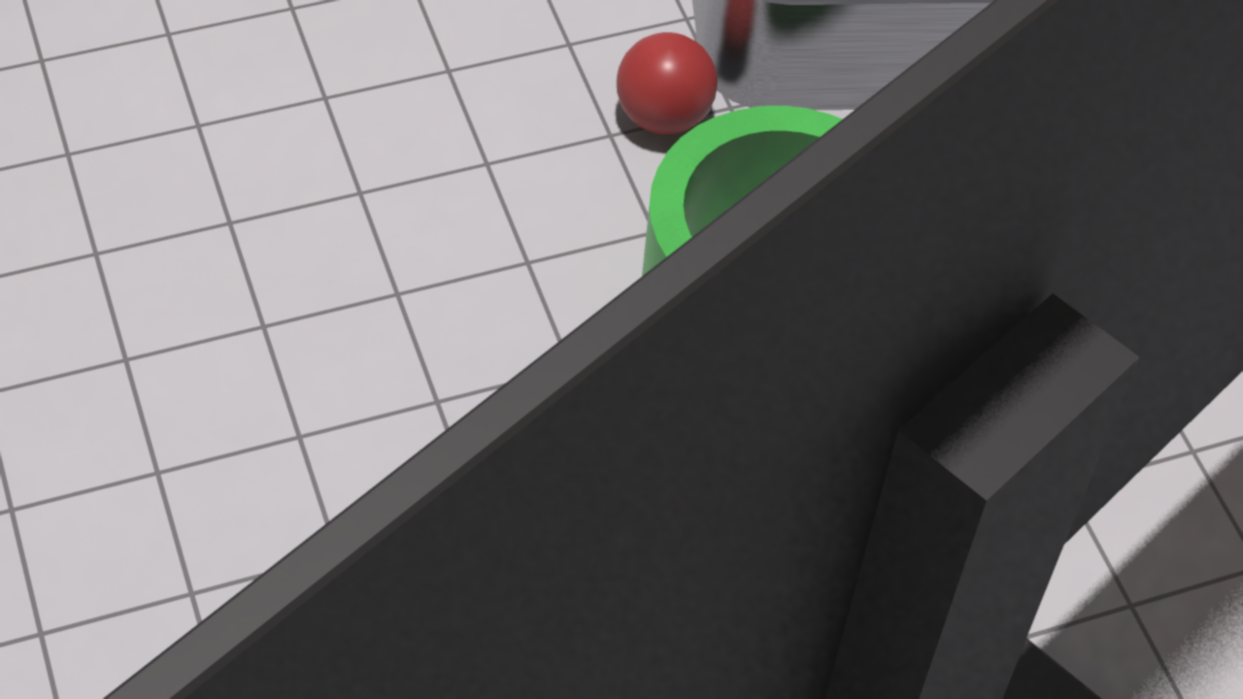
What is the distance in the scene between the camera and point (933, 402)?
517 millimetres

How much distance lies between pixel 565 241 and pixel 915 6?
0.161 meters

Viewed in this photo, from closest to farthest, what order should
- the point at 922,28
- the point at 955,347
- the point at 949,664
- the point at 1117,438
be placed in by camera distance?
the point at 955,347 < the point at 949,664 < the point at 1117,438 < the point at 922,28

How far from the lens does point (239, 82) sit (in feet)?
3.063

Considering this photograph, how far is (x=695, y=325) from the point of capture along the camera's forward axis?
0.391 meters

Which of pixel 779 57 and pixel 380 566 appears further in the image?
pixel 779 57

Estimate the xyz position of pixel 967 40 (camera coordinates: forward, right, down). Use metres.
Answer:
(0.417, 0.062, -0.055)

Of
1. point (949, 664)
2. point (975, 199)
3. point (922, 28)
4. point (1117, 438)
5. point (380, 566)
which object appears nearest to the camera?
point (380, 566)

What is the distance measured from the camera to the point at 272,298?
2.860ft

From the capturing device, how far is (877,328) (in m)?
0.463

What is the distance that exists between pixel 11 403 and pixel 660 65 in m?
0.273

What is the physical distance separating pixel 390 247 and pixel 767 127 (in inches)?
5.88

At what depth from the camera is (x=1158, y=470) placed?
84.9 centimetres

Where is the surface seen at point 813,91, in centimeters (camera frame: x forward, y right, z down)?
(93.3, 7.6, -10.3)

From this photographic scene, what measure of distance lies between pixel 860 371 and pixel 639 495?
0.072 meters

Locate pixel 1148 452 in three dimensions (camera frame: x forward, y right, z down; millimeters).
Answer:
(740, 166, 33)

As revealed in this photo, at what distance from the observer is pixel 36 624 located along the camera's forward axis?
2.580 ft

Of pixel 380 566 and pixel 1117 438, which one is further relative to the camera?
pixel 1117 438

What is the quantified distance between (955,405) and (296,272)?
414mm

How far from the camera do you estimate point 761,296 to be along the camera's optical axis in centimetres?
40.6

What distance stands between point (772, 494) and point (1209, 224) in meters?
0.195

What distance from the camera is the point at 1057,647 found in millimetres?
803
